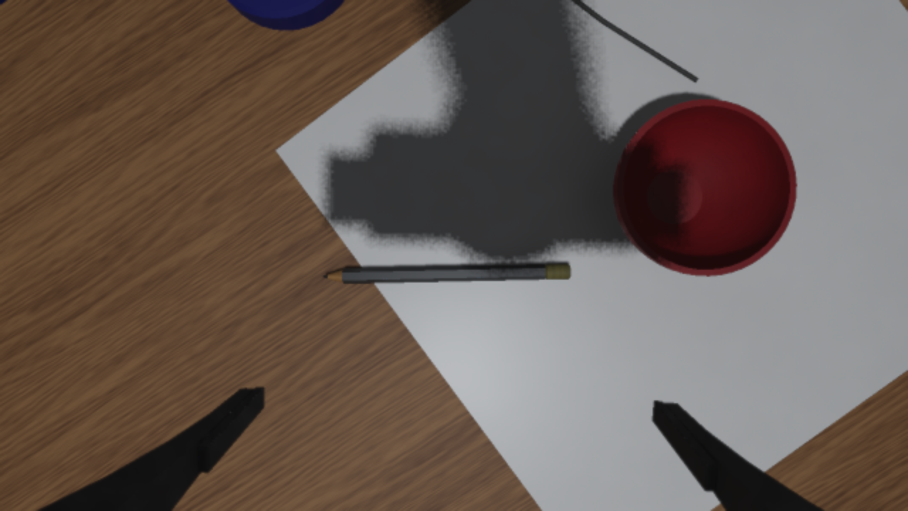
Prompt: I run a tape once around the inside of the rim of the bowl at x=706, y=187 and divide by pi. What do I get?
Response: 8.4 centimeters

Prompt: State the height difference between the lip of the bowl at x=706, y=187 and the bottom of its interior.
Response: 4.7 centimeters

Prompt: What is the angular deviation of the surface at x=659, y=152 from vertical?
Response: 43 deg

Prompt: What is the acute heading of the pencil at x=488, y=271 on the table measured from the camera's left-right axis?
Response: 1 deg

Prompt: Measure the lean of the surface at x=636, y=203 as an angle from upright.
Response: 45 deg

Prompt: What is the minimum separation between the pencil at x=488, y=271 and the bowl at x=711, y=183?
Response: 3.9 centimeters

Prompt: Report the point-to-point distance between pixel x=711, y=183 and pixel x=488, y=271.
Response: 14.0 centimeters

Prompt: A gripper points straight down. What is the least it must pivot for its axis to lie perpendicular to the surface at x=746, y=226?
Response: 63 deg

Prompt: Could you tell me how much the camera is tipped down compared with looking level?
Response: 88 deg

